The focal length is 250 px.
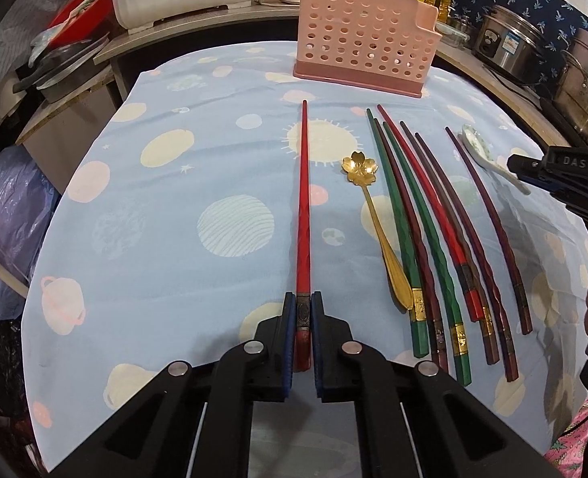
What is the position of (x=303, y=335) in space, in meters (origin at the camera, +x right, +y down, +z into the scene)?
(0.004, 0.045, 0.110)

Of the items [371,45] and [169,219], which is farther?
[371,45]

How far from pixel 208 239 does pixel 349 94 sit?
9.25 inches

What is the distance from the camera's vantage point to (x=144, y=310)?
0.119m

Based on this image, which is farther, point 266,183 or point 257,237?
point 266,183

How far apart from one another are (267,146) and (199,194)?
0.068 meters

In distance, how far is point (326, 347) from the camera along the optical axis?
0.250 feet

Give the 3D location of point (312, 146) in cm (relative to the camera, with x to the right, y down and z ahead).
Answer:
(1.5, -7.6, 19.4)

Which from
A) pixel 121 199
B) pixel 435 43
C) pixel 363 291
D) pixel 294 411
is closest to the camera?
pixel 294 411

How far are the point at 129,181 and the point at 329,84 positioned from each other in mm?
253

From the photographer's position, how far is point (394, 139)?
8.11 inches

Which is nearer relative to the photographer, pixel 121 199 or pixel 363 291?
pixel 363 291

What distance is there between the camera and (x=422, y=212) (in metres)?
0.162

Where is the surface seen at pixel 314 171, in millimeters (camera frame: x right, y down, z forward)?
(15, -49, 178)

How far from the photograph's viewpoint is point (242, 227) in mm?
150

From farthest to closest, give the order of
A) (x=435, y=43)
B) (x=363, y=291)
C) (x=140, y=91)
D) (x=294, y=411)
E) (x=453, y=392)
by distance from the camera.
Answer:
(x=140, y=91) → (x=435, y=43) → (x=363, y=291) → (x=294, y=411) → (x=453, y=392)

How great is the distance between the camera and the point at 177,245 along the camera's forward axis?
14.2cm

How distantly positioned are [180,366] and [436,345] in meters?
0.125

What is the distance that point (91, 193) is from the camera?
15.8cm

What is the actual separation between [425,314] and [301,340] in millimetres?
75

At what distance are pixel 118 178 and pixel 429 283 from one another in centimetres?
24.6

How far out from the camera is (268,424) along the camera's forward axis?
0.094 m

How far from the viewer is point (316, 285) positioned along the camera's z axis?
13.3 cm
